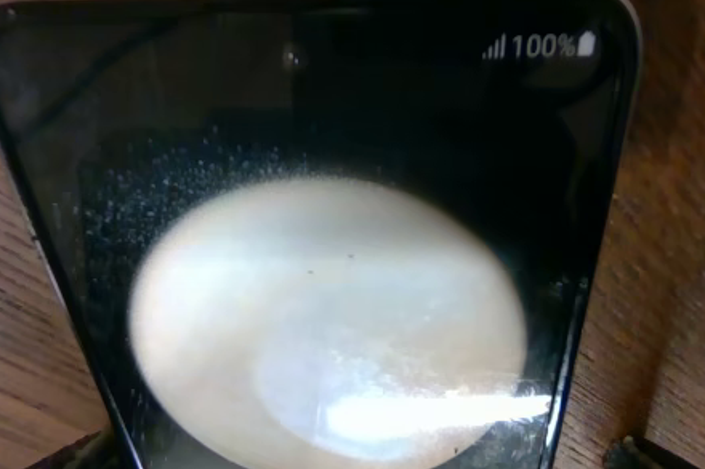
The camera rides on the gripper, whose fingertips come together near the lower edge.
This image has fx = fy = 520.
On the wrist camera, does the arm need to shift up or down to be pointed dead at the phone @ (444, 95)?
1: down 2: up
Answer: 2
